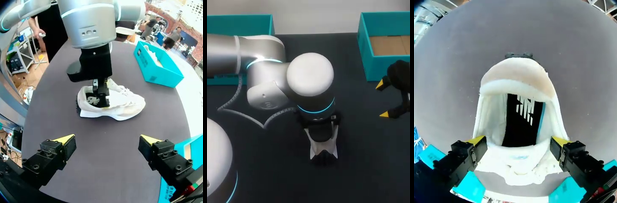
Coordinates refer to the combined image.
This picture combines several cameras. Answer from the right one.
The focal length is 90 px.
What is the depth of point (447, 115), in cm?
21.0
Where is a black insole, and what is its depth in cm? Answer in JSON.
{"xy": [521, 122], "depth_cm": 12.8}
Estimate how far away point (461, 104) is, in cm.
19.1
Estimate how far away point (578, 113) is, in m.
0.162
